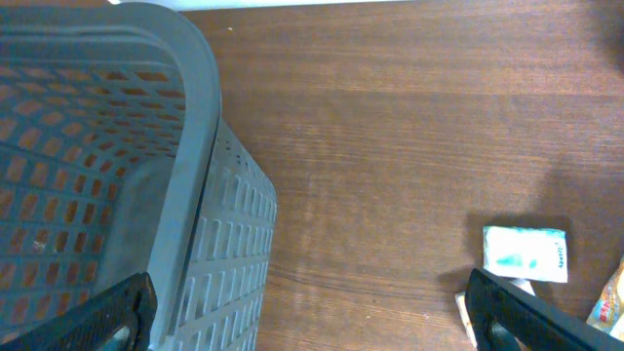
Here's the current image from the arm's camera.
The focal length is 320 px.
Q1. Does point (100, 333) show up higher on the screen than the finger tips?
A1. No.

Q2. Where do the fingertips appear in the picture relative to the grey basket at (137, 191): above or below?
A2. Below.

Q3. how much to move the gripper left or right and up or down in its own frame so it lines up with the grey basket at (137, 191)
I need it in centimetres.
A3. 24.4 centimetres to the left and 14.0 centimetres down.

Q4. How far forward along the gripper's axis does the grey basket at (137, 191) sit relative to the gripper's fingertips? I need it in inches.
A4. 12.3 inches.

